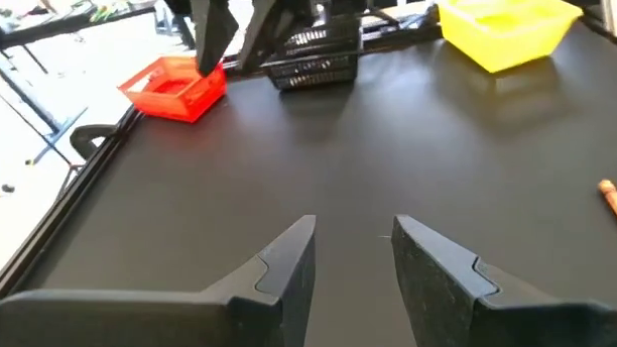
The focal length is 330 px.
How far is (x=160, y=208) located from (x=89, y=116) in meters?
2.872

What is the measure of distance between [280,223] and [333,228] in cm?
5.5

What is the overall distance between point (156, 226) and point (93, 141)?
245mm

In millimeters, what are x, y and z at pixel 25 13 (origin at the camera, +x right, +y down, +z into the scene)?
(-1645, -929, 1916)

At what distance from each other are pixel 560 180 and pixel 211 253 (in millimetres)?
334

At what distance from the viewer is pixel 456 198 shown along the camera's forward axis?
0.989ft

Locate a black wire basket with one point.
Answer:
[312,59]

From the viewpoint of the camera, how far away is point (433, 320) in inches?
2.86

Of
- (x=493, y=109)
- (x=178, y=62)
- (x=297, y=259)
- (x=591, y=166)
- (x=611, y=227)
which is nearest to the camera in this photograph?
(x=297, y=259)

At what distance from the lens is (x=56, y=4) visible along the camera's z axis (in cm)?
188.8

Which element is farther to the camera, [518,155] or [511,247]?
[518,155]

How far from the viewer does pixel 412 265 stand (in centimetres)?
8.3

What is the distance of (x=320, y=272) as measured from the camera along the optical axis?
0.280 metres

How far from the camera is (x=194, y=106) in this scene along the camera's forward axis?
49.4 centimetres

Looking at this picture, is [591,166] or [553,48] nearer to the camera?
[591,166]

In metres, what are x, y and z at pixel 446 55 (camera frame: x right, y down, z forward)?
(0.206, -0.176, 0.482)

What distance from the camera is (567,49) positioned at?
42.7 centimetres

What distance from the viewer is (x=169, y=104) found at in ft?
1.612
